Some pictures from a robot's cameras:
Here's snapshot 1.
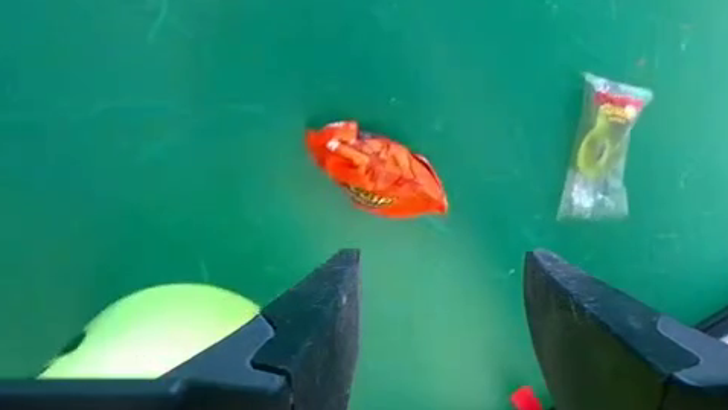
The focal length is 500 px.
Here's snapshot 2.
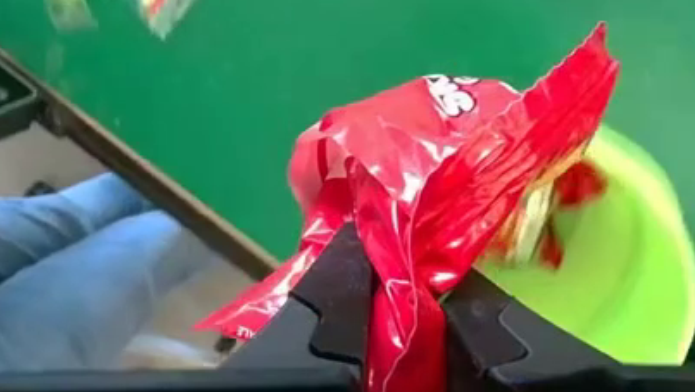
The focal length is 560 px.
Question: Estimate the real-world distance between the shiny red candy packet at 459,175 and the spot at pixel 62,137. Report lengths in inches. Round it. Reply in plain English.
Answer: Going straight from the shiny red candy packet at 459,175 to the spot at pixel 62,137 covers 14 inches.

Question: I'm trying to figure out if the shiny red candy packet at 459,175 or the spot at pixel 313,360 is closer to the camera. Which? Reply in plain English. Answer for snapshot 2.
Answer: When the shiny red candy packet at 459,175 and the spot at pixel 313,360 are compared by distance to the camera, the closer is the spot at pixel 313,360.

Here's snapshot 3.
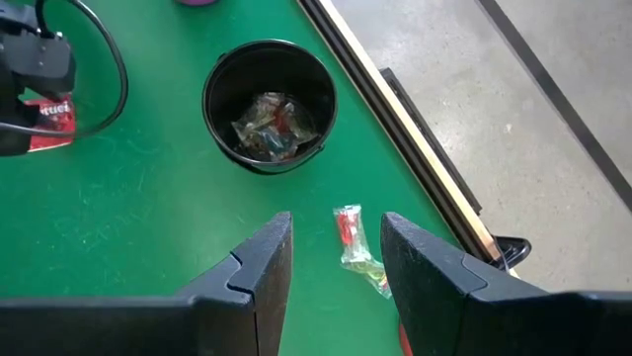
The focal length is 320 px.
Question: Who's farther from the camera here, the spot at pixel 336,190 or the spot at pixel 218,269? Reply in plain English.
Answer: When the spot at pixel 336,190 and the spot at pixel 218,269 are compared by camera distance, the farther is the spot at pixel 336,190.

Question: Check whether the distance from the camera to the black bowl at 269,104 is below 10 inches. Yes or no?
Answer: no

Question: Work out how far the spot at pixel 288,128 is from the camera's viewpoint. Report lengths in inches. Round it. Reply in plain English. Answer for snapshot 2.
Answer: The photo places the spot at pixel 288,128 at a depth of 13 inches.

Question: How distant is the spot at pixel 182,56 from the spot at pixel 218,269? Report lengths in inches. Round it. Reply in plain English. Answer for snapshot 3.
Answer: In the real scene, the spot at pixel 218,269 and the spot at pixel 182,56 are separated by 19 inches, point to point.

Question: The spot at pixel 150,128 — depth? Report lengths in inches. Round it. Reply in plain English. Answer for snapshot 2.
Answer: The spot at pixel 150,128 sits 14 inches from the camera.

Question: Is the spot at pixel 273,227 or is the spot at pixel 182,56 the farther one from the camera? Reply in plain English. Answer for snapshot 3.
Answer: Between the spot at pixel 273,227 and the spot at pixel 182,56, the one lying at greater depth is the spot at pixel 182,56.

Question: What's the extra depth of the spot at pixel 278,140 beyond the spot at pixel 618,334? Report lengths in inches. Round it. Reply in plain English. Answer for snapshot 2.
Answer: The additional distance from the camera to the spot at pixel 278,140, beyond the spot at pixel 618,334, is 4 inches.

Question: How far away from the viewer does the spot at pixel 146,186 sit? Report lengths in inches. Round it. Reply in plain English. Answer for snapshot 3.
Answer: From the lens, the spot at pixel 146,186 is about 17 inches away.

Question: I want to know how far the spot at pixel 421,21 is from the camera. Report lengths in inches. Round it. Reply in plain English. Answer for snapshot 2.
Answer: The spot at pixel 421,21 appears at a camera distance of 11 inches.

